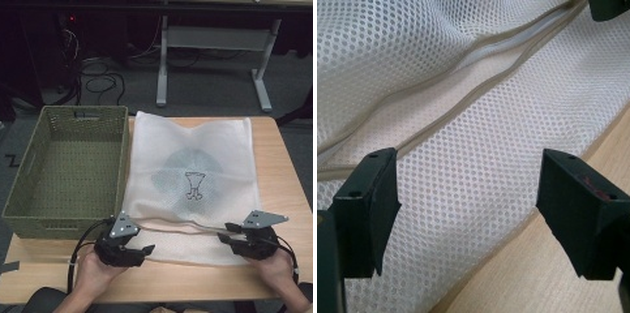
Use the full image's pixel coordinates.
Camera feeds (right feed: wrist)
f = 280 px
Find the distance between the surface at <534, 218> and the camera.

about 0.167 m

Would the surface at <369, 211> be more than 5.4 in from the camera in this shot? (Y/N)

N

